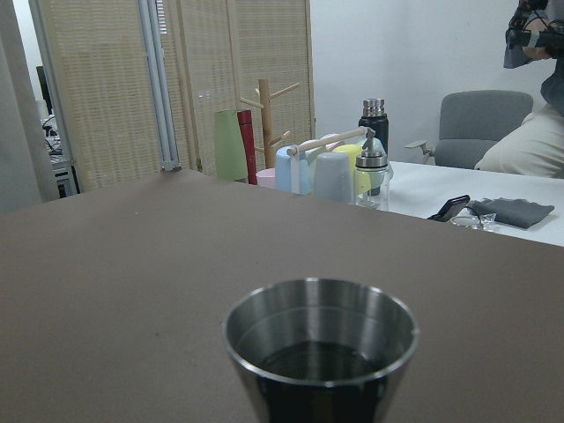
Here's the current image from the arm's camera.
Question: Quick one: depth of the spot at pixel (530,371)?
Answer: Around 11.1 in.

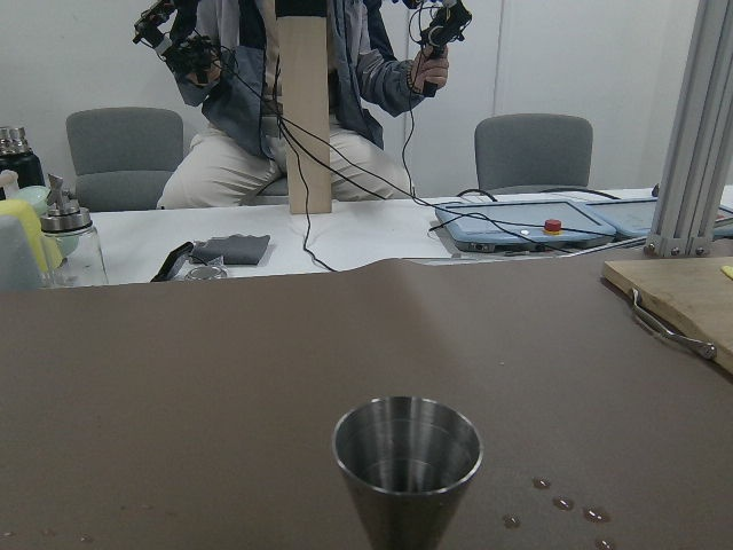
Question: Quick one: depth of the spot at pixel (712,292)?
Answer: Around 19.7 in.

